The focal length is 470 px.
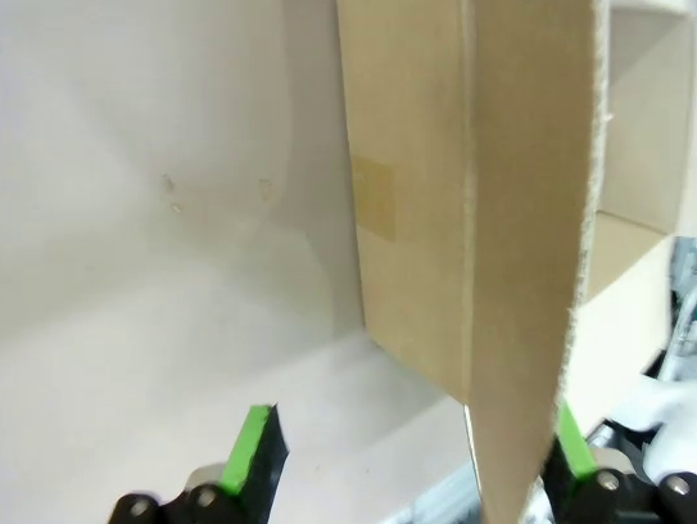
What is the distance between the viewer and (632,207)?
0.46m

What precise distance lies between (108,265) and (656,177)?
506mm

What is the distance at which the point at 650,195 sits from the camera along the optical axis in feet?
1.43

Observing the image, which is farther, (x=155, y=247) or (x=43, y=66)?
(x=155, y=247)

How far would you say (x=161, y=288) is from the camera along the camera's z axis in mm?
246

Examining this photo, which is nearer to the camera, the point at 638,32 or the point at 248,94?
the point at 248,94

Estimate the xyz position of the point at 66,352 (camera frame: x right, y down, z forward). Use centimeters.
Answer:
(-15.7, 4.9, 22.3)

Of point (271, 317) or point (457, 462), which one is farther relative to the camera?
point (457, 462)

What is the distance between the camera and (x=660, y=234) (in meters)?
0.43

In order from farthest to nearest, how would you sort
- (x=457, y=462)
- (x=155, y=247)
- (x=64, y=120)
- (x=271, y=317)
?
1. (x=457, y=462)
2. (x=271, y=317)
3. (x=155, y=247)
4. (x=64, y=120)

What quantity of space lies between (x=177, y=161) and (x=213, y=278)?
0.07m

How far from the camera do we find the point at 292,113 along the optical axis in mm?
256

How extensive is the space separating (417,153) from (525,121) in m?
0.09

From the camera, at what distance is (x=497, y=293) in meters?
0.19

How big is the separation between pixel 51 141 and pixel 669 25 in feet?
1.70

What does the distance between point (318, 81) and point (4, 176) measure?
0.587 feet

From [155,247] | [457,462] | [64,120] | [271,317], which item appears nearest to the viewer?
[64,120]

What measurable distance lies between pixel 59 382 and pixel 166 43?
191 millimetres

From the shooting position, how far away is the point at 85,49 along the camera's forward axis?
181mm

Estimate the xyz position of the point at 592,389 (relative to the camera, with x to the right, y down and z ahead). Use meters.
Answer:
(0.219, 0.115, 0.370)

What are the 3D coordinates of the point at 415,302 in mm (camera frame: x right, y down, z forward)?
(39, 24, 269)

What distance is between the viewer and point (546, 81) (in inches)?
4.93

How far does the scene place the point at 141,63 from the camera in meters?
0.20
